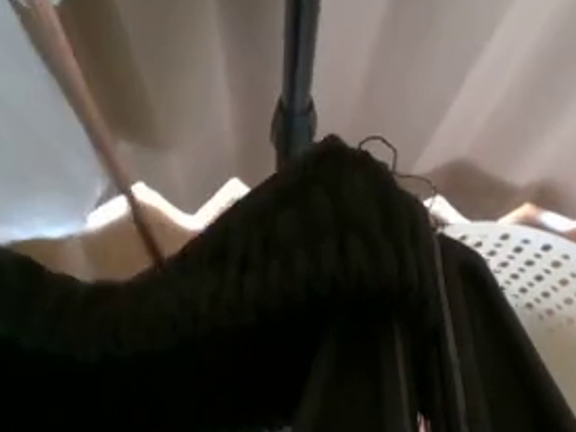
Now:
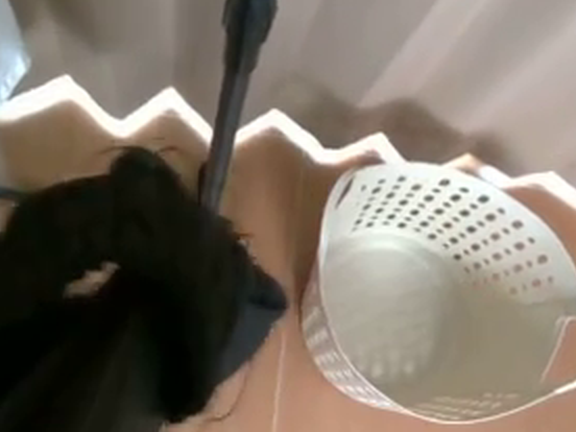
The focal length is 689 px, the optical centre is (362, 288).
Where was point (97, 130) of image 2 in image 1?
[171, 226]
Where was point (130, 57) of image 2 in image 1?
[195, 159]
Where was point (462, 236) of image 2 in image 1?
[530, 285]
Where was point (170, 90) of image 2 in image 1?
[234, 181]
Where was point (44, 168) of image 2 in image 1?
[128, 269]
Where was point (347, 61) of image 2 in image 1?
[395, 134]
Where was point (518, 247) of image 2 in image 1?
out of view
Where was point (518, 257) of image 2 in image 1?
out of view
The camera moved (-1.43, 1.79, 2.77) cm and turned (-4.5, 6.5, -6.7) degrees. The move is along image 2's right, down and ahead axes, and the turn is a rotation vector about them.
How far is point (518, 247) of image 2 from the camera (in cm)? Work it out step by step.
In image 1: out of view, so can't triangulate
Depth by eye ≈ 117.1 cm
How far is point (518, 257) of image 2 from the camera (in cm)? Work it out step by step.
In image 1: out of view, so can't triangulate
Depth by eye ≈ 118.3 cm
